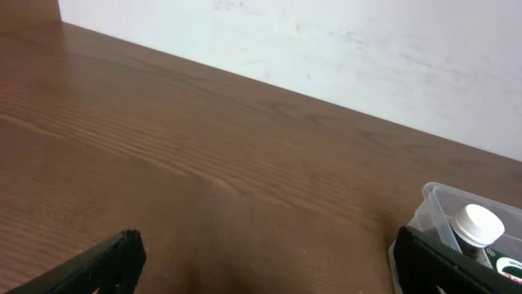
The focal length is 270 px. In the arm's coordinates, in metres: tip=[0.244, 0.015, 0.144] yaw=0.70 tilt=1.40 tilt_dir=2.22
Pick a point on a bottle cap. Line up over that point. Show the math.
Bottle cap: at (477, 225)
Where the gripper would land: below the picture
Offset right in the picture: about 0.190 m
Offset up in the picture: about 0.075 m
Picture right, in the arm's axes = (cos(yaw), sin(yaw)) = (cos(0.70), sin(0.70)) = (0.765, 0.644)
Picture up, in the arm's axes = (-sin(yaw), cos(yaw)) = (-0.644, 0.765)
Move = offset right * picture right + offset up * picture up = 0.190 * (0.765, 0.644) + 0.075 * (-0.644, 0.765) = (0.097, 0.180) m
Target = tip + move = (0.244, 0.015) + (0.097, 0.180) = (0.341, 0.195) m
Distance to move = sqrt(0.097^2 + 0.180^2) = 0.204 m
Lined up before moving (within 0.02 m)? 0.204 >= 0.02, so no
